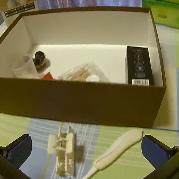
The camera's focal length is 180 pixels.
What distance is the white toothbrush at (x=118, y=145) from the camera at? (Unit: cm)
Approximately 30.1 cm.
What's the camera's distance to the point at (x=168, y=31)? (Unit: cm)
Approximately 51.6 cm.
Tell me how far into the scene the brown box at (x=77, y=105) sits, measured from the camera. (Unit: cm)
30.4 cm from the camera.
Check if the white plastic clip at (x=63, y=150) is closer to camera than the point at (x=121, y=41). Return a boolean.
True
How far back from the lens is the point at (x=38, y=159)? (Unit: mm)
It's roughly 313 mm from the lens.
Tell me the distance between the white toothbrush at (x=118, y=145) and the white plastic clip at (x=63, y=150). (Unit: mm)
They're about 93 mm apart.
